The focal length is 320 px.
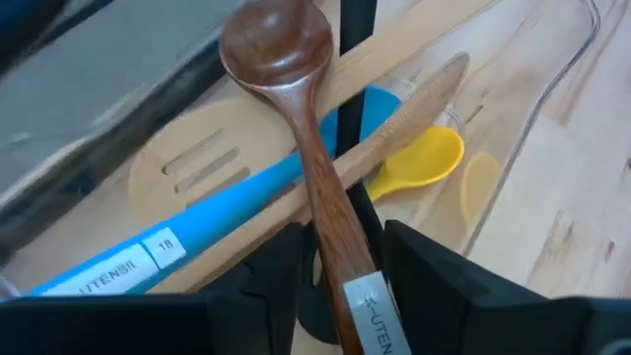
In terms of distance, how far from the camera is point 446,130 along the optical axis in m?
0.23

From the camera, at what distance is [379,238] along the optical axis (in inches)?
6.59

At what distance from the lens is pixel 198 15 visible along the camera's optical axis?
0.29 m

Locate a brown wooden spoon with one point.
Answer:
(297, 109)

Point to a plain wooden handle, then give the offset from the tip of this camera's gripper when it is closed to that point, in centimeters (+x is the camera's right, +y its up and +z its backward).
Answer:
(414, 122), offset (4.2, 5.0, -6.1)

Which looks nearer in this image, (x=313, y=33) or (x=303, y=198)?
(x=303, y=198)

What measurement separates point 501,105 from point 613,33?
15.1 centimetres

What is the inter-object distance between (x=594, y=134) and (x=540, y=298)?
269mm

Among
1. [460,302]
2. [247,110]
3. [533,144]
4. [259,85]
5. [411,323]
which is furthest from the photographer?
[533,144]

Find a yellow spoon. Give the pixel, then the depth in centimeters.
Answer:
[419, 163], 22.1 centimeters

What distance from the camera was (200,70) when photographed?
0.25 m

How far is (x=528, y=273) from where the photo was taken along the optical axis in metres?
0.21

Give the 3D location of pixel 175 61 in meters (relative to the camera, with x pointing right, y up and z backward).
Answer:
(-0.115, 0.097, -0.258)

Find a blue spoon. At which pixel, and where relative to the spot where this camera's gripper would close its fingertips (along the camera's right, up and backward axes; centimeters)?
(218,208), offset (-4.7, 0.9, -1.0)

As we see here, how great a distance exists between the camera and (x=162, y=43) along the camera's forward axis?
26.9 cm

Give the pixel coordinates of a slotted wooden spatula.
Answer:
[198,163]

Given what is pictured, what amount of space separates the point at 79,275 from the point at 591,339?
0.378ft

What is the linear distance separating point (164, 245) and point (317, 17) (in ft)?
0.40

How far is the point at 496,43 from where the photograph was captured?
0.945 ft

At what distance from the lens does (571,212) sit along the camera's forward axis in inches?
8.90

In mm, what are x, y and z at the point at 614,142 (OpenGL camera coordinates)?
(235, 30, -250)

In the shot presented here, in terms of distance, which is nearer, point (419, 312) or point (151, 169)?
point (419, 312)
